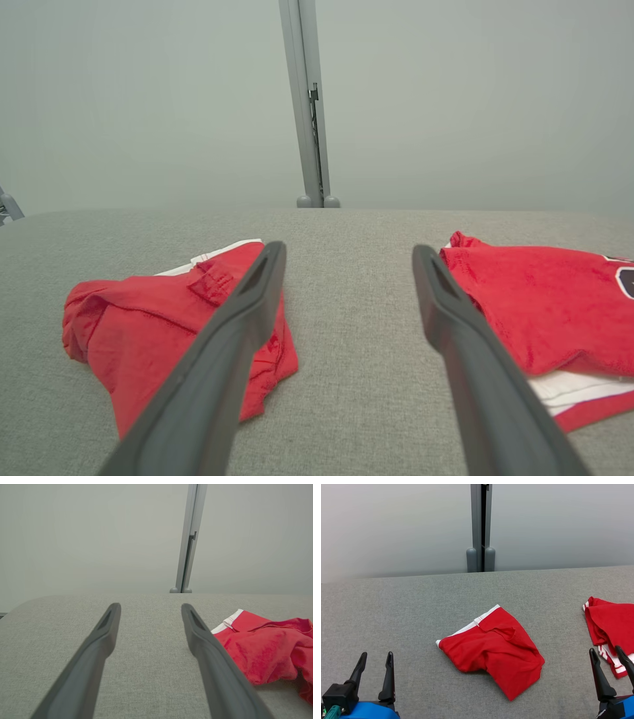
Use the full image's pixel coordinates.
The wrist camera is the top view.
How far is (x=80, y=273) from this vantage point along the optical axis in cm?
40.4

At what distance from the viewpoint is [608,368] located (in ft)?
0.64

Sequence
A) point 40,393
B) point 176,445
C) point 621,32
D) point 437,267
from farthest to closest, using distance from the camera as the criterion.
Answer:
point 621,32, point 40,393, point 437,267, point 176,445

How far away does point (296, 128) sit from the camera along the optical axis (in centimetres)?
72.7

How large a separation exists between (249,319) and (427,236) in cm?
35.1

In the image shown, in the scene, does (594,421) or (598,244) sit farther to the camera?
(598,244)

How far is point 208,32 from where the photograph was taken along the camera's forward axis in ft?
2.17

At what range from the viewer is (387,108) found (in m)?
0.65

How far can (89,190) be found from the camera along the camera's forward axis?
0.98m

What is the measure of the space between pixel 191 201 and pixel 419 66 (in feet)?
2.18

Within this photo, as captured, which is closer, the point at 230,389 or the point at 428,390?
the point at 230,389

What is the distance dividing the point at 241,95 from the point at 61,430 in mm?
651

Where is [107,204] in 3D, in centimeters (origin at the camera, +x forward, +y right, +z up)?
(99.7, -60.4, 9.8)

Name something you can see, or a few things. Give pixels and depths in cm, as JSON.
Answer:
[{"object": "garment", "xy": [130, 330], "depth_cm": 22.3}]

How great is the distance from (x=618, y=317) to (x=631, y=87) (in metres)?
0.56

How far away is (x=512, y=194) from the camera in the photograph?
2.234 feet

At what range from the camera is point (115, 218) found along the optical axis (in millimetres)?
544

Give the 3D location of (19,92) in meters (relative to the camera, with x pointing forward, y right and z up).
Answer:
(0.854, -0.746, 0.366)
